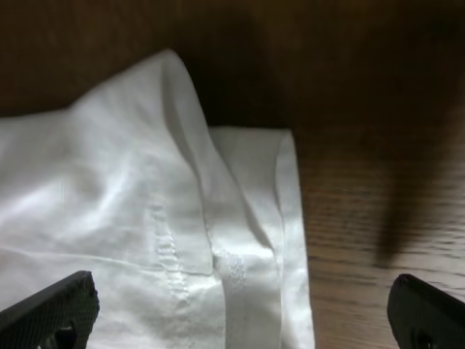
Query: Does the white fabric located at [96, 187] lie left or right of the jaws? Use a full sentence.
Result: To reach the white fabric, the hand has to go left.
Query: how far forward must the claw go to be level with the white fabric
Give it in centimeters. Use a full sentence.
Result: Measured along the approach axis, the fingertips are short of the white fabric by 4.3 centimeters.
Query: Looking at this wrist-camera photo, should the end effector go up or down to be pointed right at the white fabric? Use a full sentence.
Result: In this camera frame, the fingers aim at the white fabric once they move up.
